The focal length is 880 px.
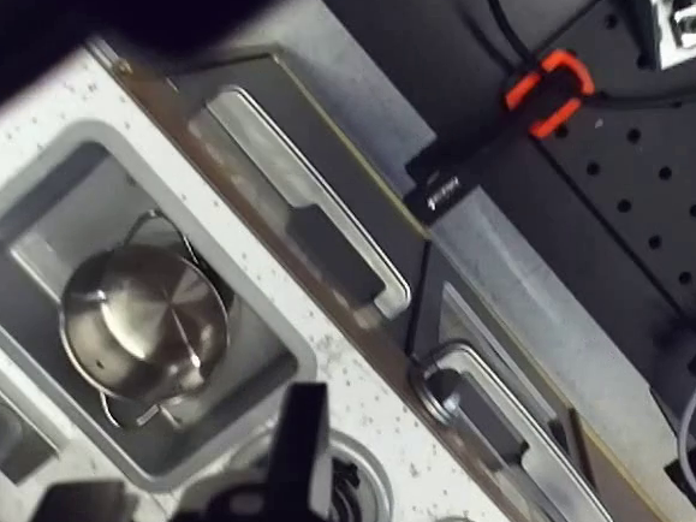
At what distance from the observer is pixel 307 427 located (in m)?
0.135

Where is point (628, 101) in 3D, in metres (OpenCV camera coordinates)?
(0.140, -0.080, 0.436)

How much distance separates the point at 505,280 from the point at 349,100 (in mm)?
301

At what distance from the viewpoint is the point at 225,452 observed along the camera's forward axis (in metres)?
0.678

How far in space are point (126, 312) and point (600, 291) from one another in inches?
14.44

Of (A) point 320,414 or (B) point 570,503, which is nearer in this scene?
(A) point 320,414

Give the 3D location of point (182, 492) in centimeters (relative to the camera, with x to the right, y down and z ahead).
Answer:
(-12.8, 18.0, 68.9)

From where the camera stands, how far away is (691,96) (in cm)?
43.2

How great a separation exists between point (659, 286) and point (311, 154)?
405mm

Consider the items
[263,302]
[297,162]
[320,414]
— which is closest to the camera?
[320,414]

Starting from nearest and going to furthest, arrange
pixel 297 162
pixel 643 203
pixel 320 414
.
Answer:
pixel 320 414
pixel 643 203
pixel 297 162

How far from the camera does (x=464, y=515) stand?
2.183 ft

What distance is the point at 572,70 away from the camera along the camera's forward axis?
433 mm

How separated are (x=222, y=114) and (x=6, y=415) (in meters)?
0.286

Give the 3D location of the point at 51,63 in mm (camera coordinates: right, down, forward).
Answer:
(-202, -135, 634)

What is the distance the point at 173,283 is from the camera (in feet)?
2.205

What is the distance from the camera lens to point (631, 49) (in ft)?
1.429

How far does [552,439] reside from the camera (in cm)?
83.2

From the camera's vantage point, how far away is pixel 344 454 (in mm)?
660

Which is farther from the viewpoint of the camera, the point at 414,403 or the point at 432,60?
the point at 414,403

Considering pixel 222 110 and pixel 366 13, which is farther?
pixel 222 110

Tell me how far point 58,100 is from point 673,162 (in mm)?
418

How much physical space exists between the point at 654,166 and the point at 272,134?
1.297ft
